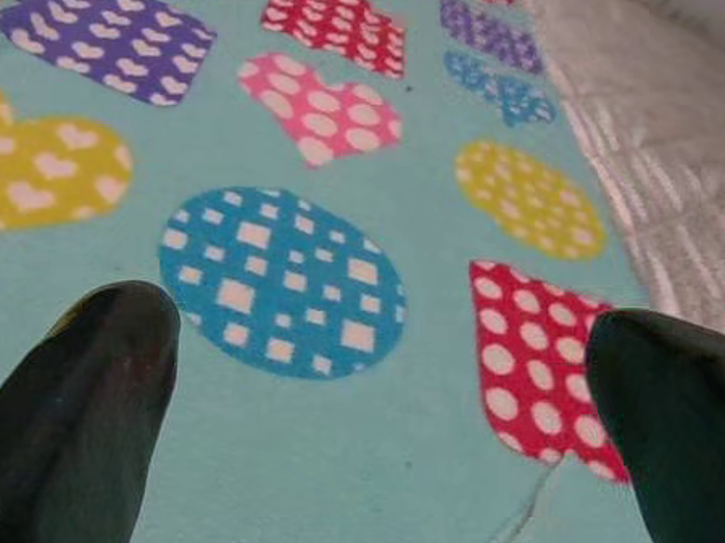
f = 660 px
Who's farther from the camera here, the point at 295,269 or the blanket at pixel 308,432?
The point at 295,269 is deeper.
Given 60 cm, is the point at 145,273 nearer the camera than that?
Yes
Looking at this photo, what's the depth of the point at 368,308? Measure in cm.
I'd say 34.4 cm.
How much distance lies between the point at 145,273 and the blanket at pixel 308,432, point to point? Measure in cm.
10.4 cm
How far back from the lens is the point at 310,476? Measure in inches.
The depth is 10.2 in.
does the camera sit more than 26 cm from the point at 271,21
Yes
